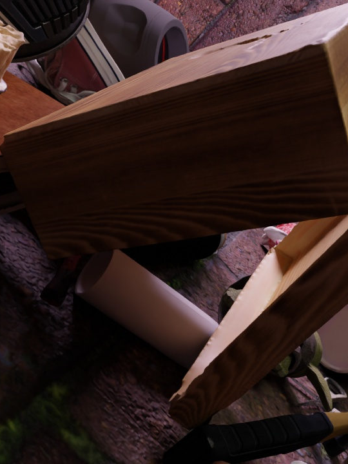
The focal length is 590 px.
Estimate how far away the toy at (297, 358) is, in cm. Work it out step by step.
Edges: (220, 299), (330, 393)
Physical size ≈ 16.7 cm
Size in pixels = √((330 − 220)² + (393 − 299)²) = 145 px
Depth = focal length × physical size ÷ size in pixels = 590 × 16.7 ÷ 145 = 68.0 cm
